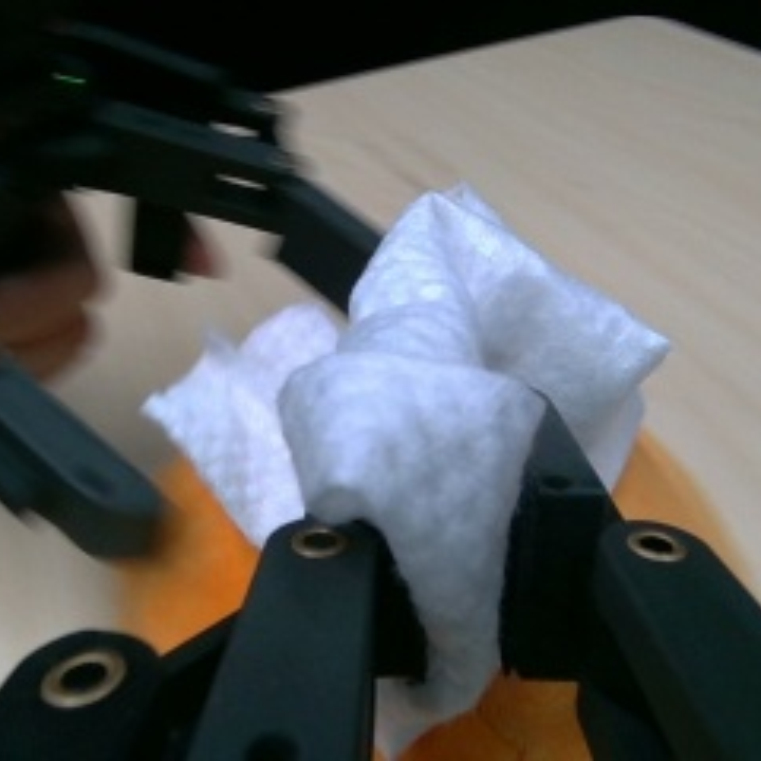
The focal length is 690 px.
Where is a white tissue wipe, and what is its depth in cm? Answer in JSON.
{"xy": [407, 429], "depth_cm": 7.3}
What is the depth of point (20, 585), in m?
0.22
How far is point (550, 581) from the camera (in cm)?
7.4
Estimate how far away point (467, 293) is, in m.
0.09
